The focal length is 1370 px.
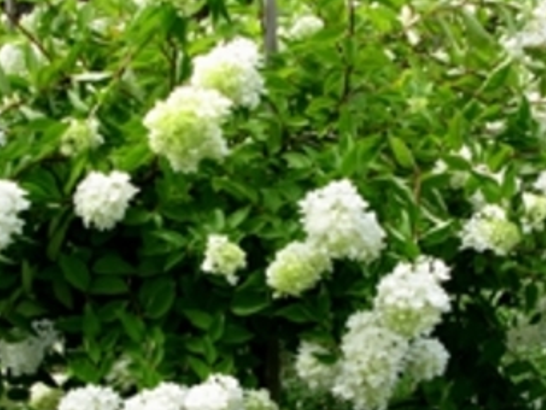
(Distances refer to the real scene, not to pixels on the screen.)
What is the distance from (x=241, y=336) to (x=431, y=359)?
1.00ft

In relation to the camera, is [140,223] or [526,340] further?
[526,340]

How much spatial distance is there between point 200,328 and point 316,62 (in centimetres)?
54

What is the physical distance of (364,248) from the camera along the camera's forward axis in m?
2.06

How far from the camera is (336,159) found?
88.4 inches

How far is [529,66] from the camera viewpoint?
257cm

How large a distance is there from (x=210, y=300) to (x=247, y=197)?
0.18m

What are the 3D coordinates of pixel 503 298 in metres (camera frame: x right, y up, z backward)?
(0.44, -0.18, -2.64)

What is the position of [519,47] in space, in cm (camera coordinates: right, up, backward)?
(45, 29, -255)

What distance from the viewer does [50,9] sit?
2.51 metres

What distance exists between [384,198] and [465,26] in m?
0.43

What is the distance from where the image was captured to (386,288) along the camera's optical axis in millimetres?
2035

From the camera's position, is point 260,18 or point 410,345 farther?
point 260,18

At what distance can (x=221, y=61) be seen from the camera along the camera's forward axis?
7.02 ft

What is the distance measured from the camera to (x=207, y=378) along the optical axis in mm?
2123

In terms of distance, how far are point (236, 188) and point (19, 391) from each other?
566 millimetres

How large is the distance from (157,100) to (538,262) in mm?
717

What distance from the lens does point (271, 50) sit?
2524 millimetres

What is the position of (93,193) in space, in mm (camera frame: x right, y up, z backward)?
(-277, 17, -2121)

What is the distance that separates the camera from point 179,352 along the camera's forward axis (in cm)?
222
